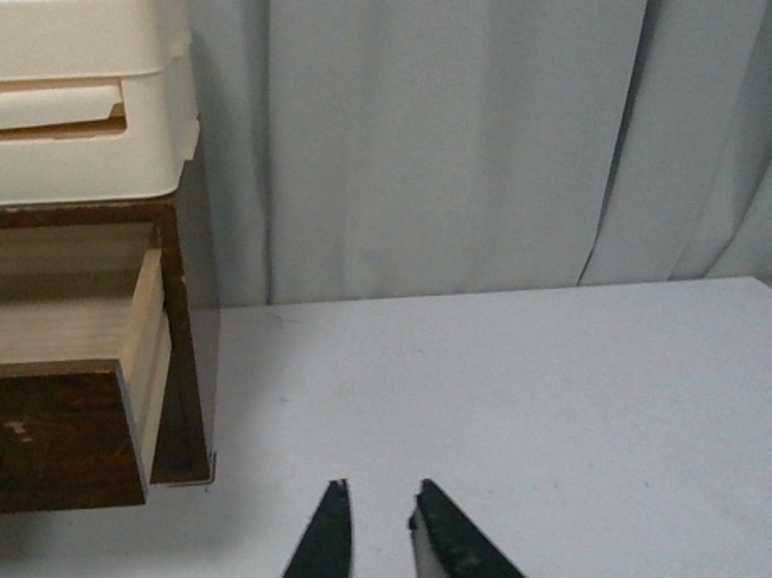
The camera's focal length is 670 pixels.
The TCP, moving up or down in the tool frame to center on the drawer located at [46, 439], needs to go 0.109 metres down.
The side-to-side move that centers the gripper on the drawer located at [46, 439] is 0.116 metres to the left.
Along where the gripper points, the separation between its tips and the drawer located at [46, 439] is 0.151 metres.
